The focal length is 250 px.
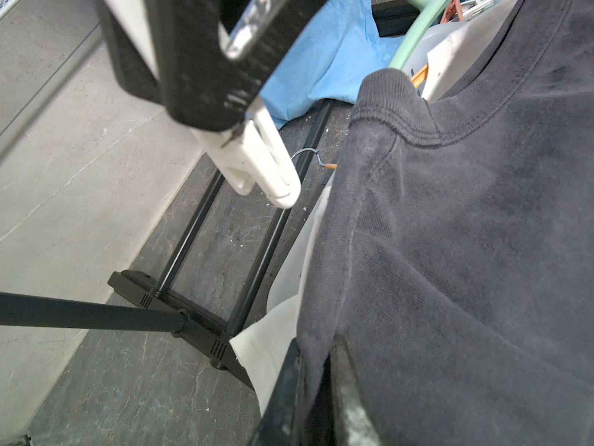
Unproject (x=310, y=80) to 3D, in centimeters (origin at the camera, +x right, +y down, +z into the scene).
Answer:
(2.2, -21.4, 39.1)

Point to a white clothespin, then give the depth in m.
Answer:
(259, 162), 0.073 m

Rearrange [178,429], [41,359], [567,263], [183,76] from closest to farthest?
[183,76] < [567,263] < [178,429] < [41,359]

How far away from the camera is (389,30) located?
41.9 cm

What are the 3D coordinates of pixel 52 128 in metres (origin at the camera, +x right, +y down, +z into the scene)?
(-0.356, -0.131, 0.395)

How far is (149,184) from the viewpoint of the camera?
0.515 metres

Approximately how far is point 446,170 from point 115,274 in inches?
19.96

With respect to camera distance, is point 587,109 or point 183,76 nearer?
point 183,76

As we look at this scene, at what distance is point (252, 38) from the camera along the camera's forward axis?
0.051 meters

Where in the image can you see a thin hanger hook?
(319, 159)

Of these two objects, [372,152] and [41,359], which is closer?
[372,152]

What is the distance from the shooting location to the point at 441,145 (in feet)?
0.391

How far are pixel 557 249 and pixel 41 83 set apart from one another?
22.59 inches

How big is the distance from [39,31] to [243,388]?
51.2cm

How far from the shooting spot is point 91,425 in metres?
0.402

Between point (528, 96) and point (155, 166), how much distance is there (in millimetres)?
563

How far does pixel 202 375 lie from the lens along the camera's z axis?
347 millimetres

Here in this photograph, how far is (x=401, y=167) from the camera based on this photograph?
11.2 cm

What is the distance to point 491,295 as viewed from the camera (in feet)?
0.307
